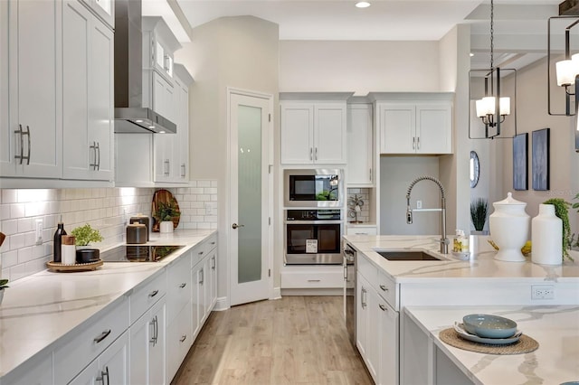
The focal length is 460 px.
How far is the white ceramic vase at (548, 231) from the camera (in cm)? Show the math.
Endpoints: (546, 204), (547, 265)
Actual size ≈ 35.3 cm
Size in pixels = √((547 − 546)² + (265 − 204)²) = 61 px
Distance = focal length × actual size / size in pixels = 460 × 35.3 / 61 = 266.2 cm
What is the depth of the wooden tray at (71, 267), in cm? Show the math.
Endpoints: (47, 267), (102, 265)
Actual size ≈ 30.0 cm
Size in pixels = √((102 − 47)² + (267 − 265)²) = 55 px
Distance = focal length × actual size / size in pixels = 460 × 30.0 / 55 = 250.9 cm
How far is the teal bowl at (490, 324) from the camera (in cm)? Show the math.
Endpoints: (462, 324), (517, 328)
Actual size ≈ 20.2 cm
Size in pixels = √((517 − 462)² + (328 − 324)²) = 55 px
Distance = focal length × actual size / size in pixels = 460 × 20.2 / 55 = 168.9 cm
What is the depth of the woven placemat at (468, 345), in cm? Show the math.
Endpoints: (439, 337), (539, 346)
Actual size ≈ 34.7 cm
Size in pixels = √((539 − 439)² + (346 − 337)²) = 100 px
Distance = focal length × actual size / size in pixels = 460 × 34.7 / 100 = 159.6 cm
